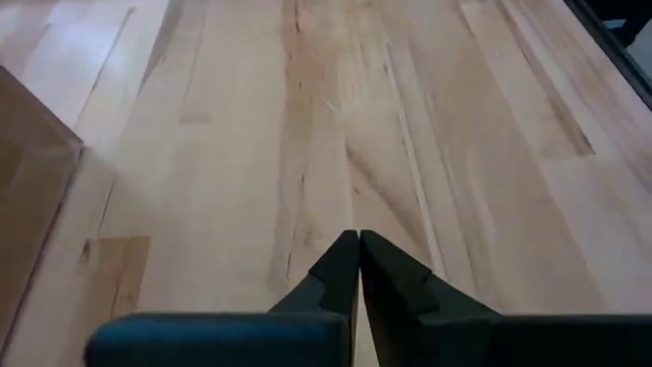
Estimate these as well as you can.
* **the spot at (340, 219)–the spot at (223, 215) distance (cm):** 8
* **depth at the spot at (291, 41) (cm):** 33
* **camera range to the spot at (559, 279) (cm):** 20
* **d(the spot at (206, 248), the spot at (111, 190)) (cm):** 9
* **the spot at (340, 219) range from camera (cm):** 22
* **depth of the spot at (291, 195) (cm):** 24
